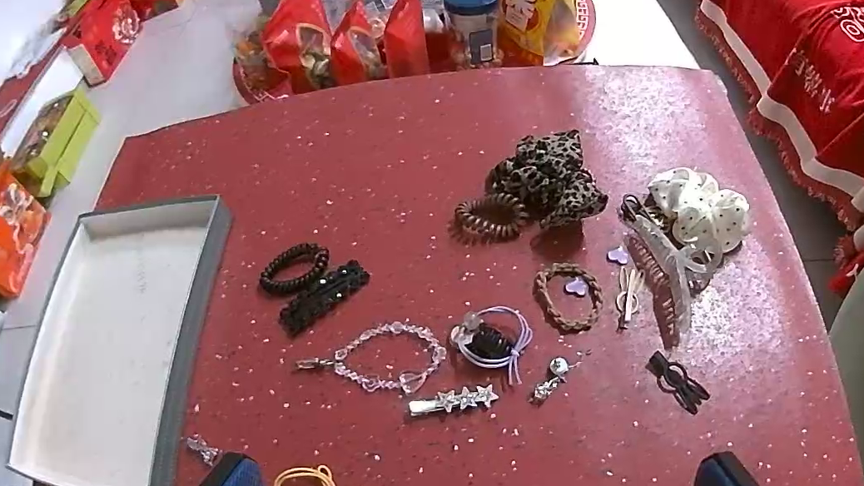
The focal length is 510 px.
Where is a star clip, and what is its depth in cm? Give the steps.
Pixel: (454, 401)
Edge pixels: (408, 407), (497, 394)
Apparent span = sqrt((497 - 408)^2 + (407 - 394)^2) = 90 px
Real span: about 6.5 cm
Distance = focal length * real span / apparent span = 510 * 6.5 / 90 = 36.8 cm
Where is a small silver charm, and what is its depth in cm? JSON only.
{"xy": [202, 451], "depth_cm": 35.7}
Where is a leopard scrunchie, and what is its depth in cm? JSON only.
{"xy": [549, 181], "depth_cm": 41.7}
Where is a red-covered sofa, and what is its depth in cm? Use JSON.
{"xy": [833, 52], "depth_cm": 78.1}
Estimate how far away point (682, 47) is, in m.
1.38
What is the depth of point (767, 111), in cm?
107.0
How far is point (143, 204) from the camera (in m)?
0.44
